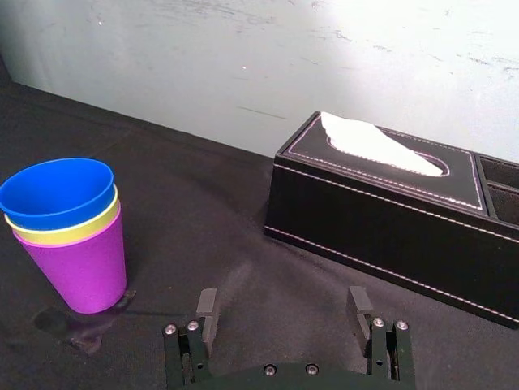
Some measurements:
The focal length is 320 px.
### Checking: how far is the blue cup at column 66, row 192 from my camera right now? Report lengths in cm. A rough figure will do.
23

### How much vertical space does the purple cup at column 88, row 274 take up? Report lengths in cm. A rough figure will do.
8

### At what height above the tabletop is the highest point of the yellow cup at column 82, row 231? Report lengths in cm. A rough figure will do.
9

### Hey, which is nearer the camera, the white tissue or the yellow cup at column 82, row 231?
yellow cup

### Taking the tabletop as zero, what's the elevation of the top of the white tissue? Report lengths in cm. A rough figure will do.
11

